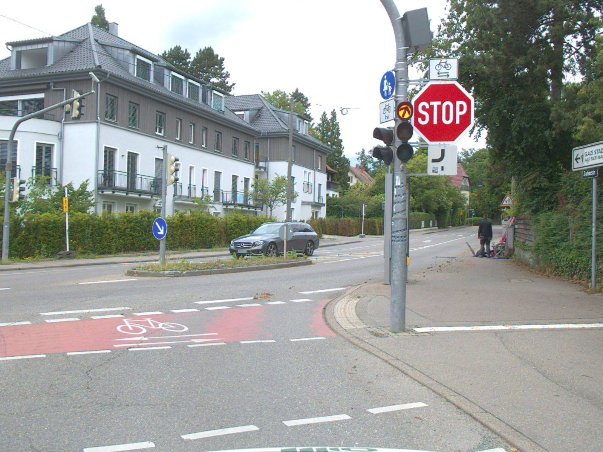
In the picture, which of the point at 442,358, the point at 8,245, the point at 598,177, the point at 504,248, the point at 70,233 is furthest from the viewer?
the point at 504,248

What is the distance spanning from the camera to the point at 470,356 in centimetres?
717

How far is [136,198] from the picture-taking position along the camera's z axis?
126ft

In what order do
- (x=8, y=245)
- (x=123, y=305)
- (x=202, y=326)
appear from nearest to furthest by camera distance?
(x=202, y=326) < (x=123, y=305) < (x=8, y=245)

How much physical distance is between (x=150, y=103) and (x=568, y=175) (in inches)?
1165

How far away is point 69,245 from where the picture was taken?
26.8 meters

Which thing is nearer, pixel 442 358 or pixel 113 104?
pixel 442 358

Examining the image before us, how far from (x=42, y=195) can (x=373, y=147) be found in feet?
100

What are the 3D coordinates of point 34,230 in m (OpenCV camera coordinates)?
(-11.58, 0.19, 26.27)

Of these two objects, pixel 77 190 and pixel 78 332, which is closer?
pixel 78 332

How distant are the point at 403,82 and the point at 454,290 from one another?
6117 millimetres

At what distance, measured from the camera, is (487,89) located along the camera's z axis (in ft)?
66.5

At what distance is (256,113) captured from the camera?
62.9 m

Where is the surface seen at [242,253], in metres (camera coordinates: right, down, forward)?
(-2.04, 0.91, 21.18)

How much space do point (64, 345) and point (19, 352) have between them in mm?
547

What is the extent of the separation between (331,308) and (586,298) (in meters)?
5.25

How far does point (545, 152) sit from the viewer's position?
2171 cm

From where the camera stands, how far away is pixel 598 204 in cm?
1403

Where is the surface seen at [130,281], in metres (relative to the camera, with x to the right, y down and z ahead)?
(-4.34, 1.34, 15.39)

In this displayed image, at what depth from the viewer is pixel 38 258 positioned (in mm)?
25748

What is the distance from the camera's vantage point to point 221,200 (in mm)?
48583

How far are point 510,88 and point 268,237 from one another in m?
10.5

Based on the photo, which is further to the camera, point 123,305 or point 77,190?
point 77,190
